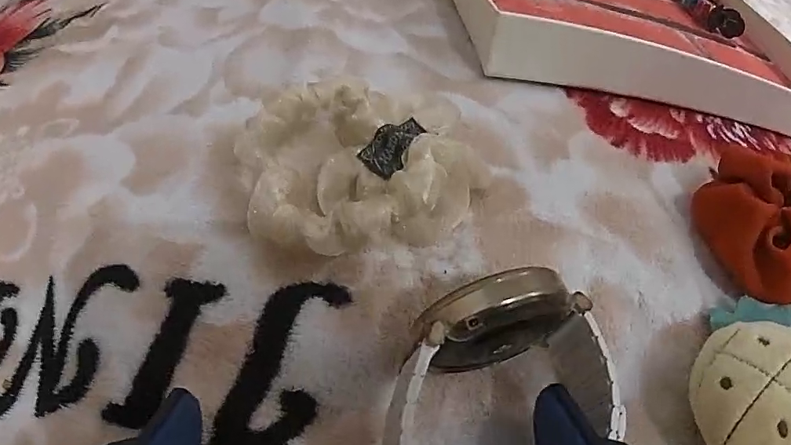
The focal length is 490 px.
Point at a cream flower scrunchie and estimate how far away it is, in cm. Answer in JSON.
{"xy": [315, 197], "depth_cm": 14.4}
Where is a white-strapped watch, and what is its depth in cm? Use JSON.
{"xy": [497, 317], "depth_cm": 10.9}
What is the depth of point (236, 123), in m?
0.187
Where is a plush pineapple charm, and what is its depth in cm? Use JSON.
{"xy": [772, 377], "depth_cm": 9.0}
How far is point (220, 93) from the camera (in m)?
0.201
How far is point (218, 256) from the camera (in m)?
0.147
